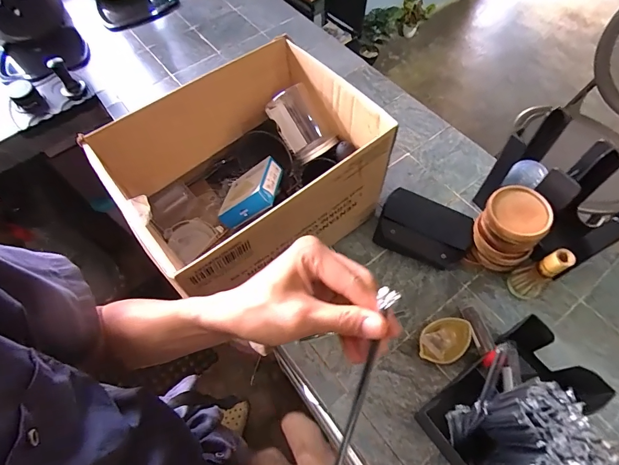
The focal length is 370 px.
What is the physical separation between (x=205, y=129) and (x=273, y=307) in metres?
0.52

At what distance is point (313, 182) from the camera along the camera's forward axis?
525mm

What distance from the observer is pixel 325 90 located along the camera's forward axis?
26.60 inches

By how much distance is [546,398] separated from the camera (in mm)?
416

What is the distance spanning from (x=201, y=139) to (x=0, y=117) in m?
0.71

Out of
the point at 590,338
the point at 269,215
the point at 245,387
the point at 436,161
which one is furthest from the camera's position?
the point at 245,387

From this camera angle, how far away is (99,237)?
1.64 meters

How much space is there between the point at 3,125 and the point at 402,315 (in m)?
1.12

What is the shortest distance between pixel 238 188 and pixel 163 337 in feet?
1.34

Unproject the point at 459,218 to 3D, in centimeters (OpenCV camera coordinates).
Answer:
(29.9, -2.9, 74.1)

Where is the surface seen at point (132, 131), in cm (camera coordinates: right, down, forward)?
(-29.4, -16.8, 61.9)

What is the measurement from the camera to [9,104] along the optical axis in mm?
978

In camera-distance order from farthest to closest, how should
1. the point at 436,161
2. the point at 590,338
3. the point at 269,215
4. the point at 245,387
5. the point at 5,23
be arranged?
the point at 245,387 → the point at 5,23 → the point at 436,161 → the point at 590,338 → the point at 269,215

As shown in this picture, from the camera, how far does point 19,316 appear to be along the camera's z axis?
309 mm

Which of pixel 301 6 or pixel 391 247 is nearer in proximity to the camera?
pixel 391 247

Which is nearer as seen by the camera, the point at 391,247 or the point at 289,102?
the point at 391,247

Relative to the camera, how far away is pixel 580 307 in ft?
2.29

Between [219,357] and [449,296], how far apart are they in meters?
1.19

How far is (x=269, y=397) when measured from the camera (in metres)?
1.54

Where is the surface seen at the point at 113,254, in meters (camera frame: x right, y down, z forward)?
(-0.906, 0.100, 1.720)

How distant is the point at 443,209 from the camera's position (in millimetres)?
748

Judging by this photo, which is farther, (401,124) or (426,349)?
(401,124)

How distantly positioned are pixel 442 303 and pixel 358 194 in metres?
0.26
